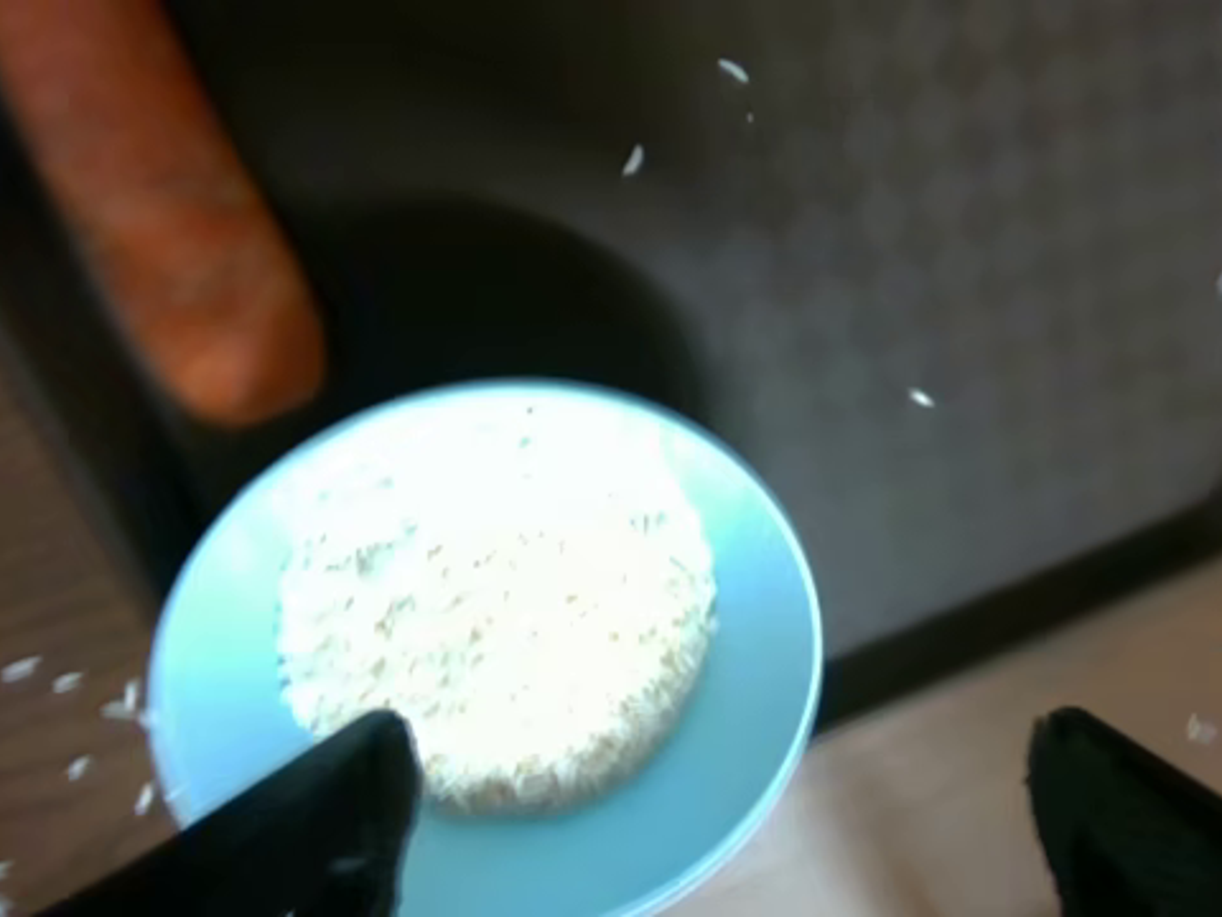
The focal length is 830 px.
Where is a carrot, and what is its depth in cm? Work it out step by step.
Pixel: (161, 207)
Endpoints: (71, 234), (234, 151)
Size in the image = sqrt((234 - 71)**2 + (234 - 151)**2) = 183 px
Actual size ~ 2.9 cm
Distance = focal length * actual size / size in the image = 830 * 2.9 / 183 = 13.2 cm
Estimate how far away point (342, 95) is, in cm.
15.7
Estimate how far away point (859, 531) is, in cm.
21.7
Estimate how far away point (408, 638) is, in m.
0.172
